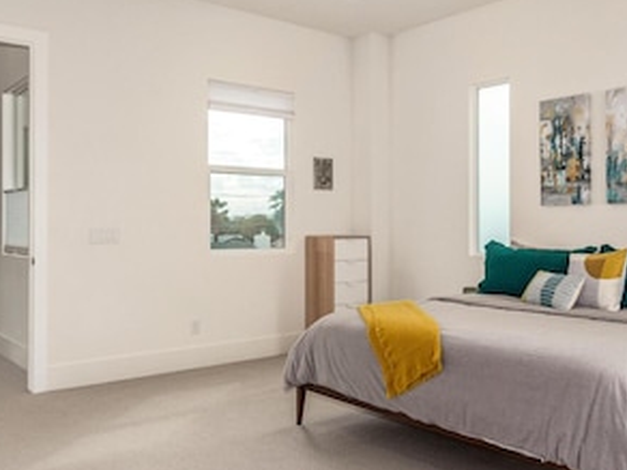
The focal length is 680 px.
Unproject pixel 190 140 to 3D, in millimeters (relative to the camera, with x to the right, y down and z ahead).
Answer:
(-954, -750, 5383)

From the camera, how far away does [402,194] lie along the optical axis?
618 cm

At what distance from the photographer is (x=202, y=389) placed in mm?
4766

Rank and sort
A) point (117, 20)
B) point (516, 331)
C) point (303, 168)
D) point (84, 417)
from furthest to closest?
point (303, 168) → point (117, 20) → point (84, 417) → point (516, 331)

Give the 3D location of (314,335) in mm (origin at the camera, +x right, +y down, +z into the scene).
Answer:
(17, 558, 3821)

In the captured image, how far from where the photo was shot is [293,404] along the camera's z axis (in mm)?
4377

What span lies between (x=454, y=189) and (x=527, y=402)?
3168 millimetres

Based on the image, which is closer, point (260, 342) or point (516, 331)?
point (516, 331)

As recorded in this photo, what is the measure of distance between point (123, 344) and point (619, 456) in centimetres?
368

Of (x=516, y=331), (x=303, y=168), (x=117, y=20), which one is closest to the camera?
(x=516, y=331)

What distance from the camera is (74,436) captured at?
12.5ft

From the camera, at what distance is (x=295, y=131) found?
6022 mm

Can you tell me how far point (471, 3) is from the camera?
17.5 ft

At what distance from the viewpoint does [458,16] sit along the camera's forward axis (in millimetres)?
5606

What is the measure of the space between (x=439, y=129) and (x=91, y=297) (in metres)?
3.10

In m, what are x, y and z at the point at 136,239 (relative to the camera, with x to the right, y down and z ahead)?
(-1.30, 0.02, 5.15)

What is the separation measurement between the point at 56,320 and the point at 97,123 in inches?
55.3

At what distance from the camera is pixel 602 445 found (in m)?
2.40

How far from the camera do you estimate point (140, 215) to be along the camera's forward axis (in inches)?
203

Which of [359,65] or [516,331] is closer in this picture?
[516,331]

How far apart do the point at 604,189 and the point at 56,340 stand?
12.8 feet

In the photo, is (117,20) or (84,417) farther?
(117,20)

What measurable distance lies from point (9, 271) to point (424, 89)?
392 cm
